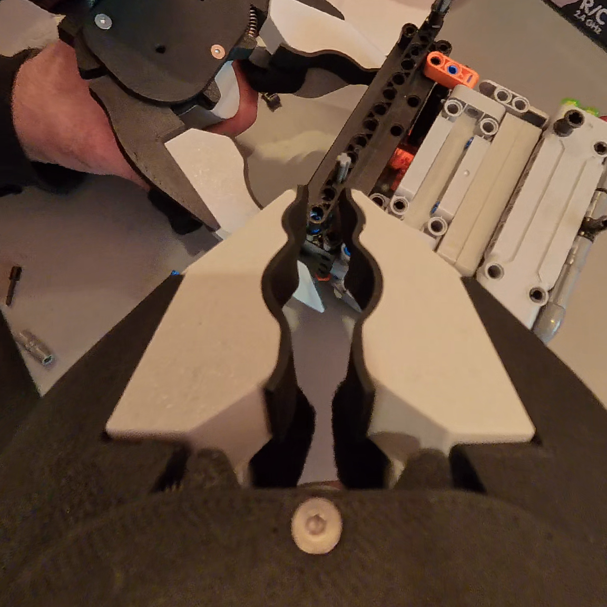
Point [139, 237] vs point [15, 68]: is the first one nearer the camera?
A) No B) Yes
Answer: A)
distance from camera to point [84, 30]?
A) 3 inches B) 6 inches
Answer: B)
Find the depth of point [297, 515].
A) 2 inches B) 4 inches C) 1 inch
Answer: A)
Would you say point [146, 402] sits under 2.1 inches away from the camera?
A) No B) Yes
Answer: A)
i need the depth for point [107, 246]
A) 11 inches B) 7 inches
Answer: A)
Tell me how far into the scene point [9, 433] sits, measured from the camera.
A) 9 inches B) 5 inches C) 3 inches
Answer: A)
distance from point [139, 237] to point [15, 68]?
A) 16 inches B) 8 inches C) 4 inches D) 30 inches
Answer: C)
